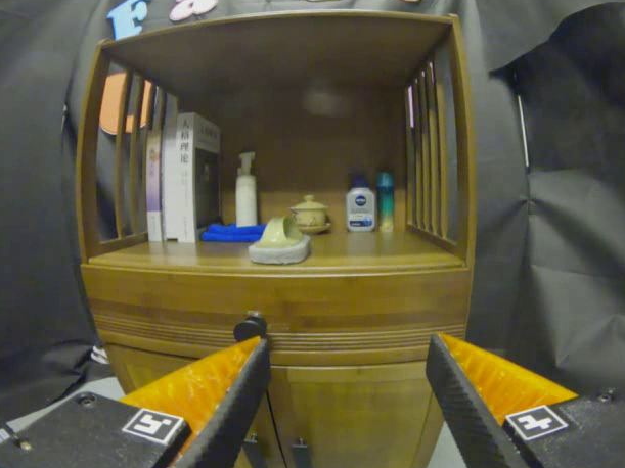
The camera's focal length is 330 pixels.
the drawer at pixel x=278, y=305 depth from viewpoint (centimeters) = 40.3
distance to the wooden cabinet at pixel x=355, y=422 minus distance to point x=545, y=438 (centimeters) = 39.1
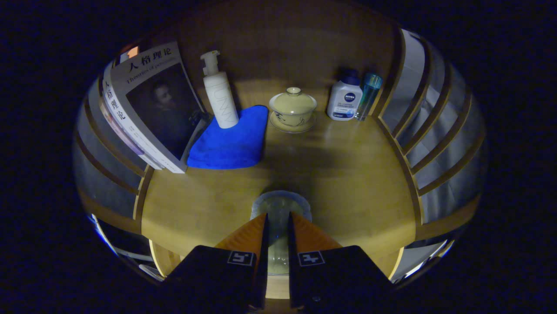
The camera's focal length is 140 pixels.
the wooden countertop at pixel x=348, y=174 depth from viewpoint (centimeters) = 22.0
